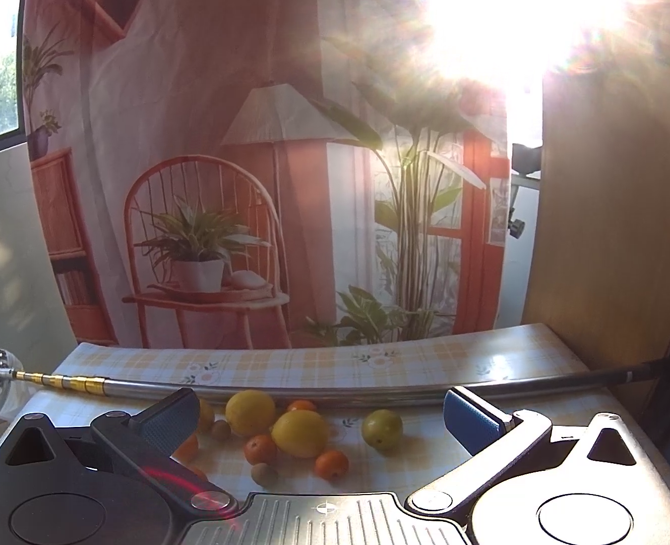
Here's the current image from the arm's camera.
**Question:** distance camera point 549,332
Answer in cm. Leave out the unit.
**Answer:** 60.6

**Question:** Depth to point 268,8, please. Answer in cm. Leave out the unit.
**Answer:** 63.4

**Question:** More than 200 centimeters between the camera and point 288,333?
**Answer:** No

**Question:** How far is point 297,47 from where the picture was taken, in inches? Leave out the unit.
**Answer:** 26.2

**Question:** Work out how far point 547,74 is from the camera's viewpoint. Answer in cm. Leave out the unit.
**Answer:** 50.3

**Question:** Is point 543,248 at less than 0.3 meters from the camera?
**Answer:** No

